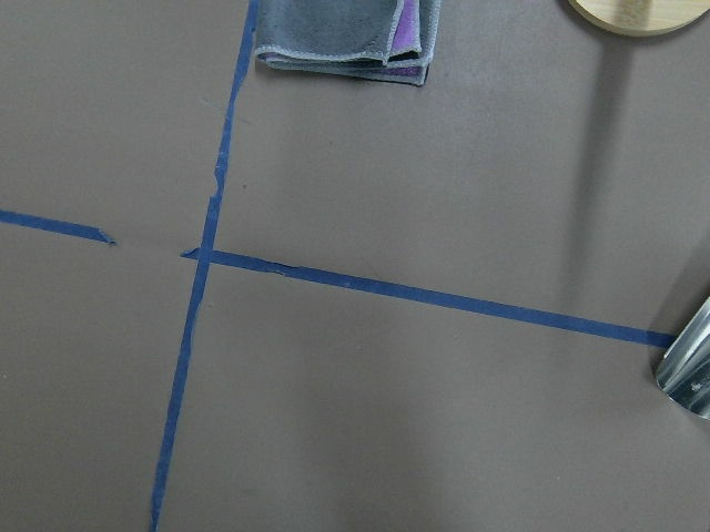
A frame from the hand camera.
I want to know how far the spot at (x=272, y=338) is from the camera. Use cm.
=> 39.1 centimetres.
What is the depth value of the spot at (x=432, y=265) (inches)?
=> 15.0 inches.
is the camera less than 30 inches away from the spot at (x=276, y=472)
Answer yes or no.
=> Yes.
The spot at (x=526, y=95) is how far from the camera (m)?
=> 0.377 metres.
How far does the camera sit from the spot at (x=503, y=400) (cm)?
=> 37.3 centimetres.
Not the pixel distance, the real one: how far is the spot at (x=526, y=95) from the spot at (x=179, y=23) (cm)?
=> 27.4 centimetres.
